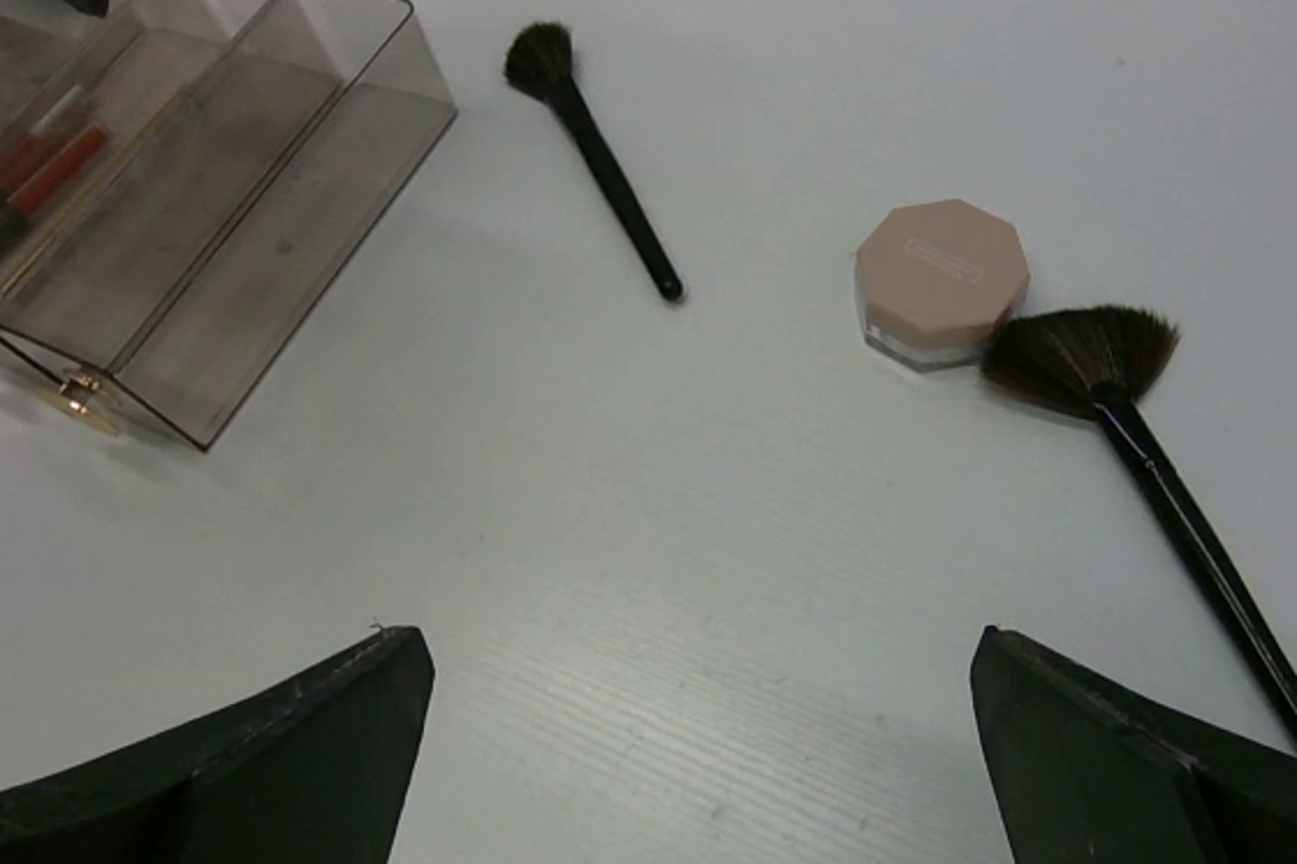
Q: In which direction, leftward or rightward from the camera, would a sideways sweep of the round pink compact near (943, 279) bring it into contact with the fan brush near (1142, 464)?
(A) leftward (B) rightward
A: B
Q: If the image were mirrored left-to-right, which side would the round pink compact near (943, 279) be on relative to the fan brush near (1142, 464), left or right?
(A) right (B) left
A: A
